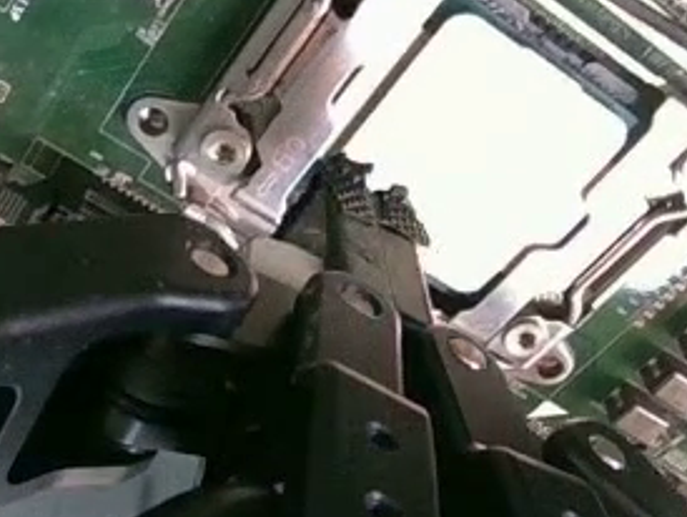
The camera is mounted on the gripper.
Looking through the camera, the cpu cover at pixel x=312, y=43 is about 6.4 inches away.
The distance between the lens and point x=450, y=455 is 4.2 inches.
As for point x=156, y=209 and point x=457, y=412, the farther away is point x=156, y=209.
